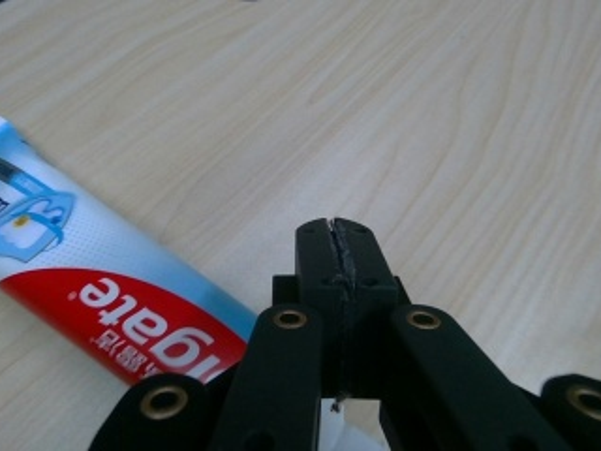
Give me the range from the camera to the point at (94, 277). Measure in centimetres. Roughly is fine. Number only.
13
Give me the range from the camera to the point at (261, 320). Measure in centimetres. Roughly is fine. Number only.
7
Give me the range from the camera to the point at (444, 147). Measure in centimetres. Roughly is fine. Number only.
19
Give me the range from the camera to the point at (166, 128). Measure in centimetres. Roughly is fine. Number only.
19
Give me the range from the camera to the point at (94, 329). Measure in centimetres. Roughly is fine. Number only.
12
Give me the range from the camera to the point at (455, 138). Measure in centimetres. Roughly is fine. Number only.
20
